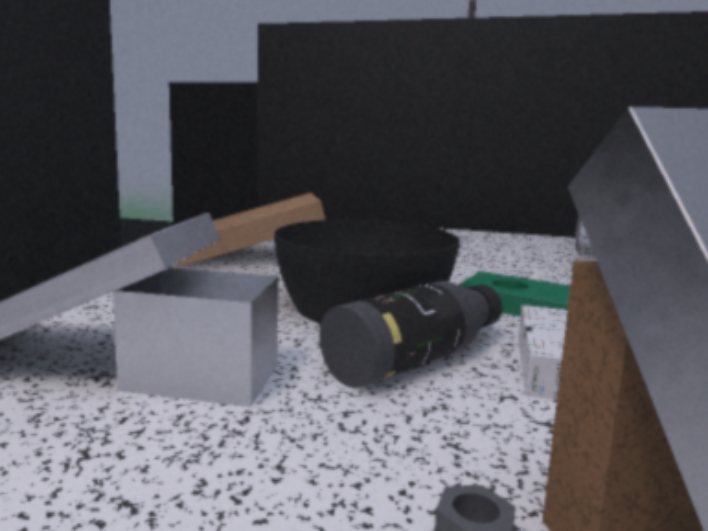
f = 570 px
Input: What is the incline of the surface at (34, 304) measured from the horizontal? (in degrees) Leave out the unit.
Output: 90
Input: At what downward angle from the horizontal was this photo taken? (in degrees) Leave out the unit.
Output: 14
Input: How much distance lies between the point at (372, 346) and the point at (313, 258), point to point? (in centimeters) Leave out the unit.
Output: 10.8
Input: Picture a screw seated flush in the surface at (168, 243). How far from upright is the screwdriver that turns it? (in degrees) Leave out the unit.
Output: 65
